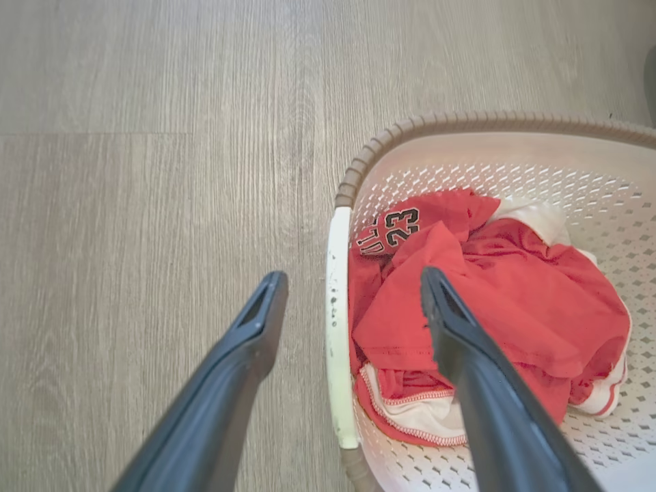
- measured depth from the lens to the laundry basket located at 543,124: 0.205 meters
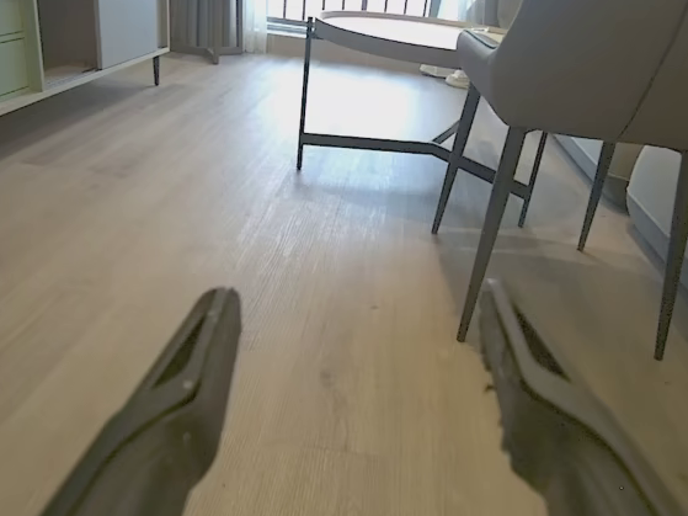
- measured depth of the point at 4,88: 1.684 meters
